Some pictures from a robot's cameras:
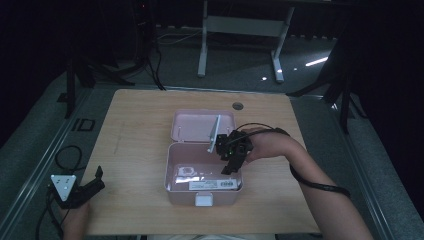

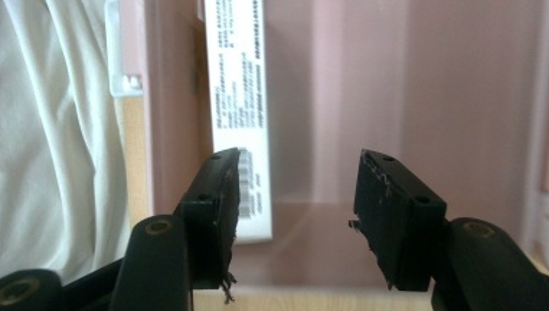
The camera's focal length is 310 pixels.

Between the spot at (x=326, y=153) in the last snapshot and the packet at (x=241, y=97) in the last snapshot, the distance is 12 cm.
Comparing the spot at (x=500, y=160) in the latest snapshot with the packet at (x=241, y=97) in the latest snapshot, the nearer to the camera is the packet at (x=241, y=97) in the latest snapshot.
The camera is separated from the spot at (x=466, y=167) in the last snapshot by 25 cm.
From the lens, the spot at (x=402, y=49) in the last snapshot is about 24 cm away.
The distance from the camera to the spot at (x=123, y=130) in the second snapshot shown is 27 cm.
